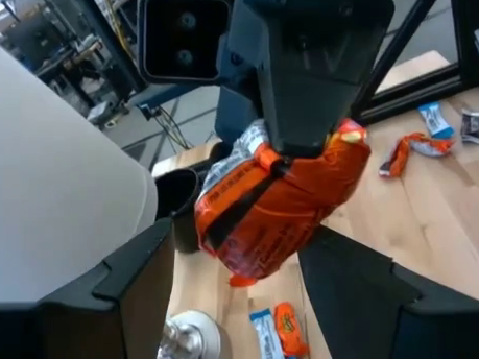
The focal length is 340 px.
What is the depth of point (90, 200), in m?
0.267
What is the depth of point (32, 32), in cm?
369.5
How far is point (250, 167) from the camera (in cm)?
9.2
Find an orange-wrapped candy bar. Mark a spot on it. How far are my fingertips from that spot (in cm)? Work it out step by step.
Where the fingertips would meet: pixel (237, 233), depth ≈ 11.0 cm
Orange-wrapped candy bar: pixel (287, 202), depth ≈ 9.0 cm
Forward = object depth - fingertip depth = 9.0 - 11.0 = -2.0 cm
Right of the fingertips ≈ 1.1 cm
Down from the fingertips ≈ -1.1 cm
Distance = √(forward² + right² + down²) = √((-2.0)² + 1.1² + (-1.1)²) = 2.5 cm
